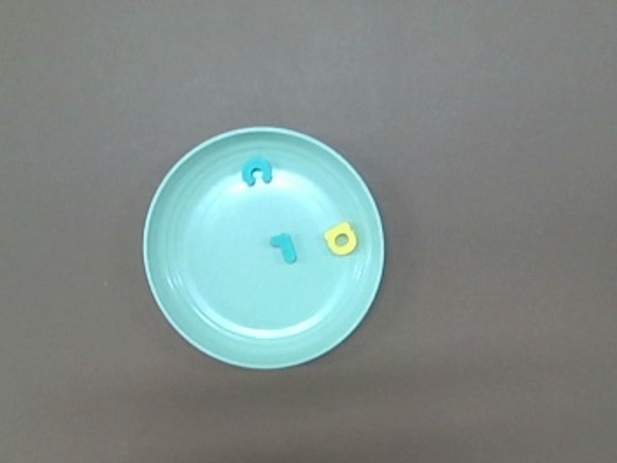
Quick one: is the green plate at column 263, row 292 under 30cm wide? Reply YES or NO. YES.
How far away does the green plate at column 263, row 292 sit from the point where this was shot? 58.5cm.
